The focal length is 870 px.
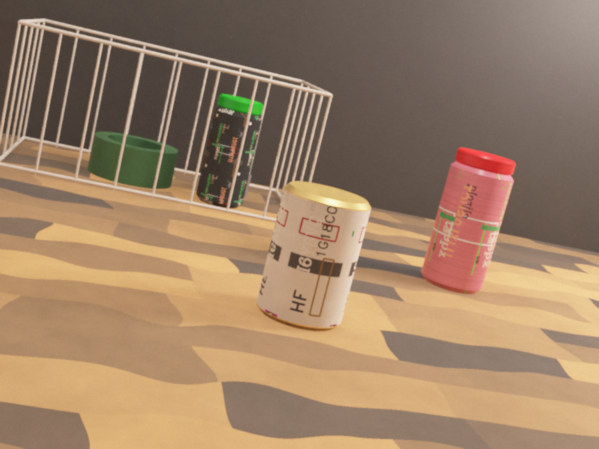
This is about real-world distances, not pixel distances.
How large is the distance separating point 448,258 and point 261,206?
0.316 meters

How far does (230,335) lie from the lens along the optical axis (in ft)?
2.145

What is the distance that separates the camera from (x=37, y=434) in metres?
0.442

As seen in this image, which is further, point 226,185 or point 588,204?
point 588,204

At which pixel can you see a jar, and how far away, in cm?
(468, 221), 94.5 cm

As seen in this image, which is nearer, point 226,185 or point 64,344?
point 64,344

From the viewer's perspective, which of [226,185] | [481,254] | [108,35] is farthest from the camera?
[108,35]

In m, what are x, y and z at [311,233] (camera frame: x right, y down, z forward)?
(0.010, 0.007, 0.690)

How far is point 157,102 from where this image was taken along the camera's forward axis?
1291 millimetres

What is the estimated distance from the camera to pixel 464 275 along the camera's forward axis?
37.65 inches

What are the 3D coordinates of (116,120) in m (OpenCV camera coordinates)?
(-0.270, -0.153, 1.285)

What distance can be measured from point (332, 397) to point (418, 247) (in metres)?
0.606

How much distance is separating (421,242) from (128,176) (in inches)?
16.17

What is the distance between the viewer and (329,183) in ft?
4.517

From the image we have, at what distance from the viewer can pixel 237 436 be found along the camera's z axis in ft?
1.619

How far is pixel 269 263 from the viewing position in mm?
718

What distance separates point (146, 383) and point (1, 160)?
2.000 feet

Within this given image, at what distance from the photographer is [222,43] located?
1289mm
